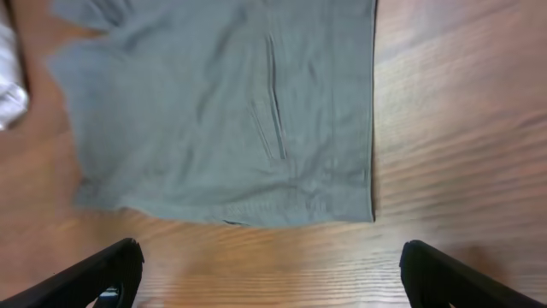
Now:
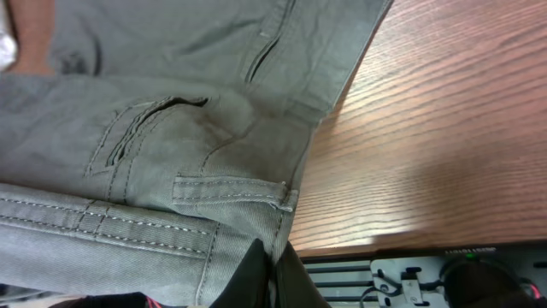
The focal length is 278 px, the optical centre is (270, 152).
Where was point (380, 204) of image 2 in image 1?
[384, 291]
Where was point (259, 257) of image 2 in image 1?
on the gripper
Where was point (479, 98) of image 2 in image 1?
[498, 184]
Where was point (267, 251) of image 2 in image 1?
on the gripper
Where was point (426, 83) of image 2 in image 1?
[434, 162]
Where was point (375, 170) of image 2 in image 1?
[377, 253]
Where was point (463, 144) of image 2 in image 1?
[480, 234]
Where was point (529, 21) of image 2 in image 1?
out of view
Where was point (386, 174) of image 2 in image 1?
[390, 259]
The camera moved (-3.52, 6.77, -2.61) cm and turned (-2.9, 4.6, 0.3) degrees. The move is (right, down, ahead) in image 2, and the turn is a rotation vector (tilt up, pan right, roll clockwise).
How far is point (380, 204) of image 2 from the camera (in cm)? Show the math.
In image 1: (384, 291)
Lens distortion: small
Without the rotation = (384, 291) rotated by (2.9, -4.6, -0.3) degrees = (357, 270)
Shift in y = 270 - 204 = 66 px
Pixels from centre = 270 - 152 = 118 px
Depth = (focal length · move down - pixels from centre · move ahead) / shift = (278 · 6.77 - 118 · (-2.61)) / 66 = (1882.06 - (-307.98)) / 66 = 2190.04 / 66 = 33.2 cm
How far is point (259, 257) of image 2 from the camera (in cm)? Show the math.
In image 1: it moves with the camera, so can't triangulate
Estimated depth ≈ 7.7 cm
